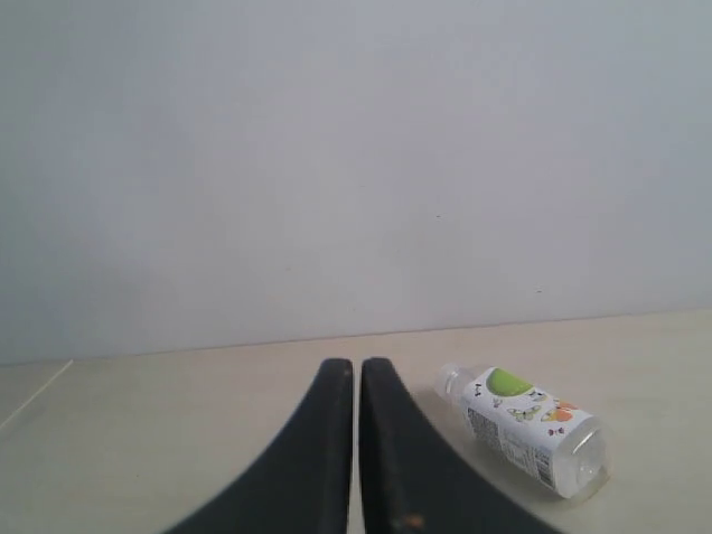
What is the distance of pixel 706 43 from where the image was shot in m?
0.468

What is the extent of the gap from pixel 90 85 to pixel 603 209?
0.613 metres

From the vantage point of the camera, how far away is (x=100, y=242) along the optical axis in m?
0.821

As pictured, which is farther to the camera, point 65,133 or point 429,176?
point 65,133

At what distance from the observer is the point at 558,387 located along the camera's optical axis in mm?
587

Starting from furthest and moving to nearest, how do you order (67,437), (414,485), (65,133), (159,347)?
(159,347)
(67,437)
(65,133)
(414,485)

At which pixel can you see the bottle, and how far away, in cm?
[524, 428], 48.0 cm

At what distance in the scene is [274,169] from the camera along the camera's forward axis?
0.665 m

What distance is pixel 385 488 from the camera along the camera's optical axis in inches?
2.89

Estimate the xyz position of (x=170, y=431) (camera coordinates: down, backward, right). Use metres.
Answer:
(0.217, -0.741, -0.244)

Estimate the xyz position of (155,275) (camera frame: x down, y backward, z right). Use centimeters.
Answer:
(1.3, -82.6, -30.0)

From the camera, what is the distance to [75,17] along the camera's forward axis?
62.4 centimetres

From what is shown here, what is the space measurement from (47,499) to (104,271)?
1.052ft

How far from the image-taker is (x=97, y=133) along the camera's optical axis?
709mm

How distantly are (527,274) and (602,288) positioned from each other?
82mm

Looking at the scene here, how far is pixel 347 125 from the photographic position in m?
0.606

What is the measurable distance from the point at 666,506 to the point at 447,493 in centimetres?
47.0

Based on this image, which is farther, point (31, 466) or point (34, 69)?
point (31, 466)
